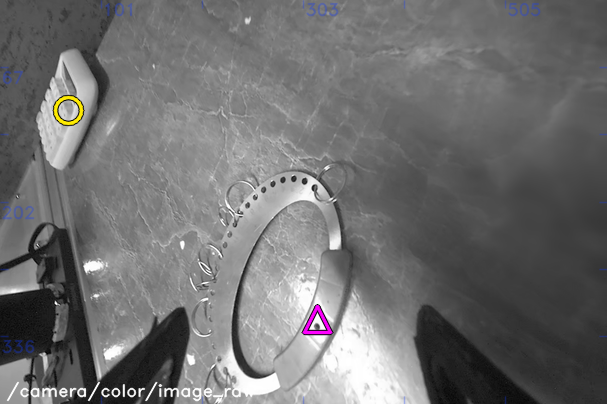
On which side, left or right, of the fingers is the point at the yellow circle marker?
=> Left.
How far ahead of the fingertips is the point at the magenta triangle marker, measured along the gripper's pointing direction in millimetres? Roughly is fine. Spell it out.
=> Thirty-one millimetres.
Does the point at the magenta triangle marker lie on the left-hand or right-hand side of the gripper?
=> Right.
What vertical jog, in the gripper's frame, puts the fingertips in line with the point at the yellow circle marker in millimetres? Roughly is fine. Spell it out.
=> Twelve millimetres up.
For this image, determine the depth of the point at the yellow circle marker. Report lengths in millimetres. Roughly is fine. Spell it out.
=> Three hundred twenty-seven millimetres.
